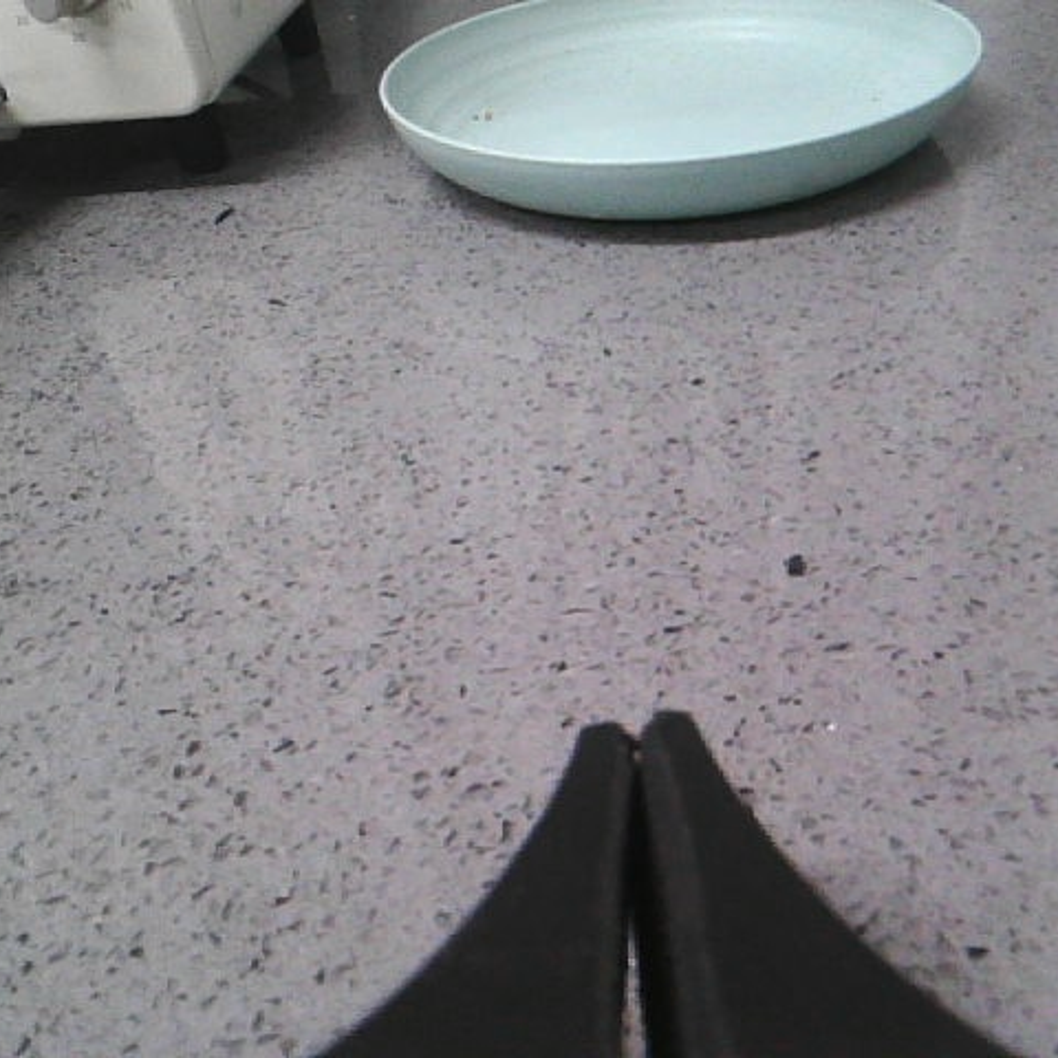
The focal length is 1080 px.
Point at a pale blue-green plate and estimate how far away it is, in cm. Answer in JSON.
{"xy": [583, 109], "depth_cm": 40.3}
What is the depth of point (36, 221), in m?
0.358
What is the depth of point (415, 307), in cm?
29.4
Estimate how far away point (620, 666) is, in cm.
18.4
